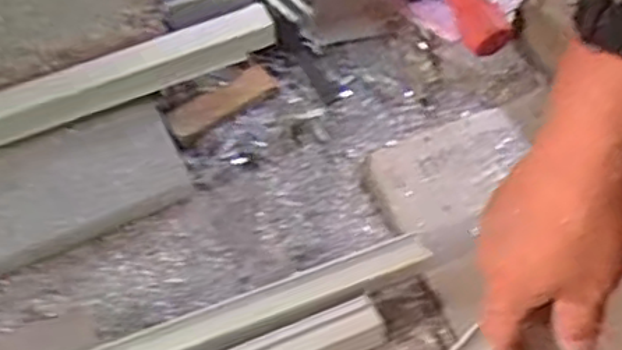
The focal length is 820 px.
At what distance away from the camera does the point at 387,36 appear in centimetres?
65.9

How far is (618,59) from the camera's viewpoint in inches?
14.37

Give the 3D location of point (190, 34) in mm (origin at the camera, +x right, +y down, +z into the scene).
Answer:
(-84, -98, 574)

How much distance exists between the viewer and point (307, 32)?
63.7 centimetres

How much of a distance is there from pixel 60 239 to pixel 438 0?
0.35 metres

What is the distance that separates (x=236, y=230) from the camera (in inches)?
22.83

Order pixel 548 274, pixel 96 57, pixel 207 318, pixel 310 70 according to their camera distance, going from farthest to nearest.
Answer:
pixel 310 70 > pixel 96 57 > pixel 207 318 > pixel 548 274

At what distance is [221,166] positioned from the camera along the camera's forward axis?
0.60 meters

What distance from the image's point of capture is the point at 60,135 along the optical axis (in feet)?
1.85

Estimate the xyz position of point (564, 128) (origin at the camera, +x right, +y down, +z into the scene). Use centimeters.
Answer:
(12.3, -2.2, 40.0)

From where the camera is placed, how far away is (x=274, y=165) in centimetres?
60.7

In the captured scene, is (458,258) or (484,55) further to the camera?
(484,55)

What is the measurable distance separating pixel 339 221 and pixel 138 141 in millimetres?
153

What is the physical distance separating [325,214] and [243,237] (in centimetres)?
6.2

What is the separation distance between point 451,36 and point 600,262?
309mm

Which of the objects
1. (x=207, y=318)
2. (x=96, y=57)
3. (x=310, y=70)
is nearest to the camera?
(x=207, y=318)

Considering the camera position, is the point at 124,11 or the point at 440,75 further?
the point at 440,75

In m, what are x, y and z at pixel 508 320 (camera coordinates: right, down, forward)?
(0.104, 0.077, 0.433)

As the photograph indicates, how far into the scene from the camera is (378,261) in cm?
53.9

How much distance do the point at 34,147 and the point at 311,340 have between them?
9.03 inches

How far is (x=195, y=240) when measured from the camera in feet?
1.89

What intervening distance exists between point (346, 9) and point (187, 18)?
14.9 centimetres

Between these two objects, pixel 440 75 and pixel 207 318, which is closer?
pixel 207 318
